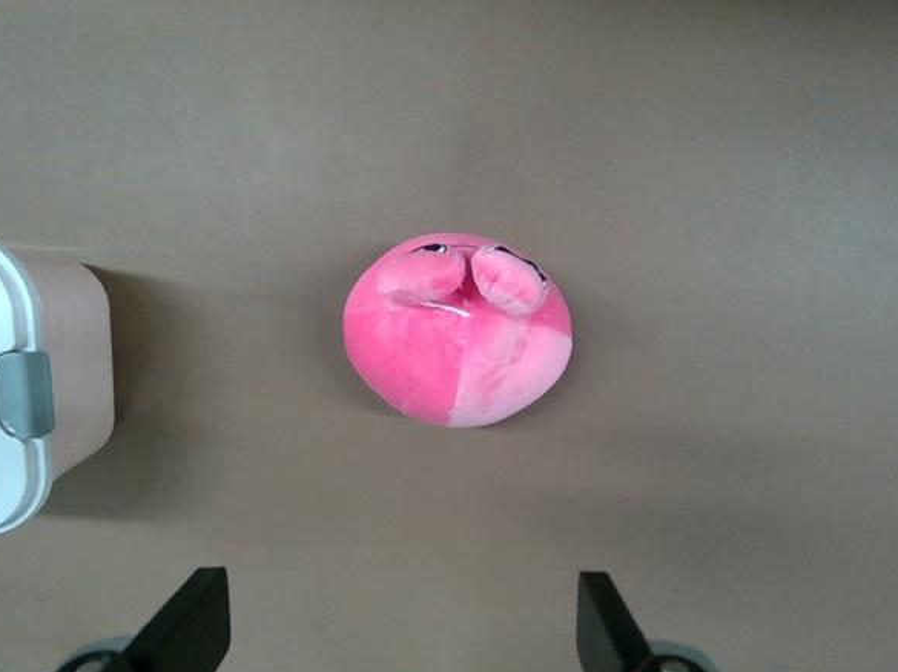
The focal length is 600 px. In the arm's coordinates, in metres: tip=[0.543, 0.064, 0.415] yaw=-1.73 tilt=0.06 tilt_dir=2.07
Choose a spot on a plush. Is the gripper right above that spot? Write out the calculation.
Plush: pixel (456, 329)
Spot straight below the gripper: (449, 391)
Error right in the image ≈ 0.006 m
Error up in the image ≈ 0.049 m
Image right, in the arm's axes = (cos(yaw), sin(yaw)) = (cos(-1.73), sin(-1.73)) = (-0.159, -0.987)
Image up, in the arm's axes = (-sin(yaw), cos(yaw)) = (0.987, -0.159)
Move = error right * image right + error up * image up = 0.006 * (-0.159, -0.987) + 0.049 * (0.987, -0.159) = (0.047, -0.014) m
New position = tip + move = (0.543, 0.064) + (0.047, -0.014) = (0.590, 0.050) m
Distance to move = sqrt(0.047^2 + (-0.014)^2) = 0.049 m
Lined up (within 0.02 m)? 0.049 >= 0.02, so no
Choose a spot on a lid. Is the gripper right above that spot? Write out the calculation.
Lid: pixel (3, 382)
Spot straight below the gripper: (449, 391)
Error right in the image ≈ -0.324 m
Error up in the image ≈ 0.016 m
Image right, in the arm's axes = (cos(yaw), sin(yaw)) = (cos(-1.73), sin(-1.73)) = (-0.159, -0.987)
Image up, in the arm's axes = (-sin(yaw), cos(yaw)) = (0.987, -0.159)
Move = error right * image right + error up * image up = -0.324 * (-0.159, -0.987) + 0.016 * (0.987, -0.159) = (0.067, 0.317) m
New position = tip + move = (0.543, 0.064) + (0.067, 0.317) = (0.610, 0.381) m
Distance to move = sqrt(0.067^2 + 0.317^2) = 0.324 m
Lined up (within 0.02 m)? 0.324 >= 0.02, so no
